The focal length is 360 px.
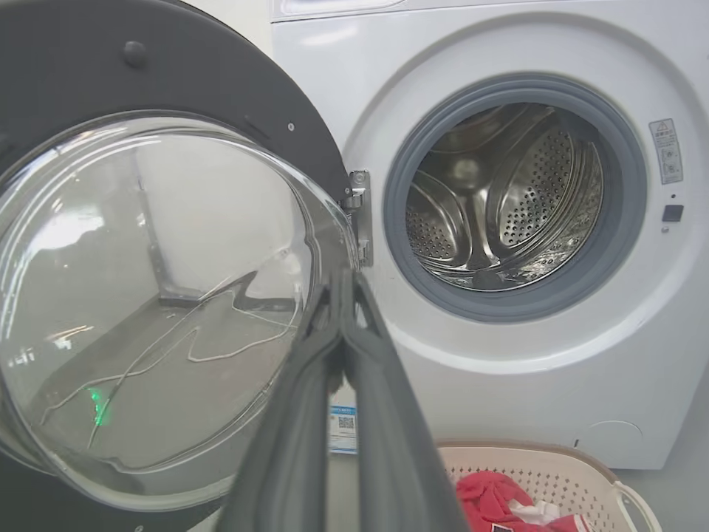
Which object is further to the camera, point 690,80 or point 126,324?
point 690,80

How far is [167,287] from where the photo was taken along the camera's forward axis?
0.865ft

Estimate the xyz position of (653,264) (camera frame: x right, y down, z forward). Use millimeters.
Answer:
(410, -2, 479)

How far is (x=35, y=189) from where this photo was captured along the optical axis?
0.211 meters

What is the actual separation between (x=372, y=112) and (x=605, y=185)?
327mm

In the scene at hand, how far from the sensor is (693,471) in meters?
0.620

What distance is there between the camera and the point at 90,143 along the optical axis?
0.737ft

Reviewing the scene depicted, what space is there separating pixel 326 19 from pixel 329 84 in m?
0.071

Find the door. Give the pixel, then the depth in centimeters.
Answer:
(125, 295), 24.9 centimeters

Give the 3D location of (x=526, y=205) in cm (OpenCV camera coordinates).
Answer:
(37.6, -13.5, 78.1)

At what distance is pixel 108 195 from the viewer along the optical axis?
236mm

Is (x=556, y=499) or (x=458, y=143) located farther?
(x=458, y=143)

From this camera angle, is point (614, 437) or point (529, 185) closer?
point (614, 437)

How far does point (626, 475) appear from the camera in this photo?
2.054ft

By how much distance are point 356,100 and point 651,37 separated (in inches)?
13.21

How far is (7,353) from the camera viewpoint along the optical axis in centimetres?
20.9

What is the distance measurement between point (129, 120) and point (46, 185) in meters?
0.066

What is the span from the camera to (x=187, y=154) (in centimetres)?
26.0
